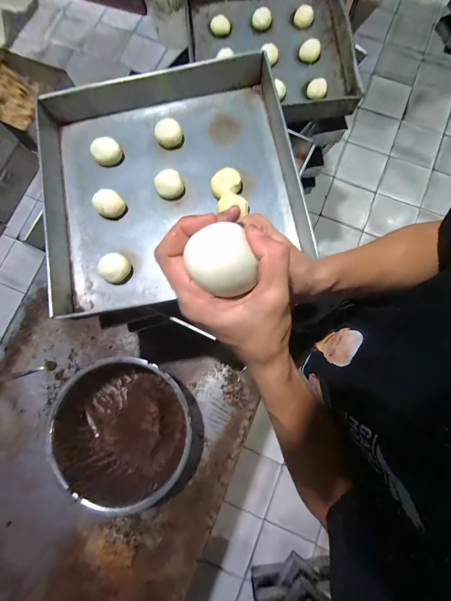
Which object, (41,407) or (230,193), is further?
(41,407)

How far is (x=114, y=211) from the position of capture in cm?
47.6

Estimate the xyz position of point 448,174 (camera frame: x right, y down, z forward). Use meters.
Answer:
(1.651, -0.935, 1.783)

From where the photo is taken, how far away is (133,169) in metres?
0.507

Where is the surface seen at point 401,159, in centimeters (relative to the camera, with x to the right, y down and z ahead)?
(132.0, -105.8, 180.7)

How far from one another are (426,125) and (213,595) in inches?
137.63

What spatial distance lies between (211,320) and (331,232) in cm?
174.8

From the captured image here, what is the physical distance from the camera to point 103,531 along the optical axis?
701 millimetres

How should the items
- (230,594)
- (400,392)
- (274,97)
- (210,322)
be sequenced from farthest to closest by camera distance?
(230,594), (274,97), (400,392), (210,322)

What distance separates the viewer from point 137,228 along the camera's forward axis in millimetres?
484

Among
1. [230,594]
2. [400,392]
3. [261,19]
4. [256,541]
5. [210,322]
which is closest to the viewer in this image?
[210,322]

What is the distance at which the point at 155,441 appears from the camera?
0.625 meters

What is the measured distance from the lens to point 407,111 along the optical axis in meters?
1.918

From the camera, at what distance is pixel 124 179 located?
0.500 metres

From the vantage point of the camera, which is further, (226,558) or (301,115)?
(226,558)

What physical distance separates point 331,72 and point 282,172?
51.3 cm

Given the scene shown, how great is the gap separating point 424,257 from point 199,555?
88.8 cm

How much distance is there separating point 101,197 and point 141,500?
0.682 metres

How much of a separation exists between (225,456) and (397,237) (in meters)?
0.686

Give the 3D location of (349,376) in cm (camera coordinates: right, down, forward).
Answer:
(15.7, 9.6, 30.3)

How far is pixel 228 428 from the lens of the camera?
698mm

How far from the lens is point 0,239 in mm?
1718

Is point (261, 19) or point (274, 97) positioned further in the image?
point (261, 19)
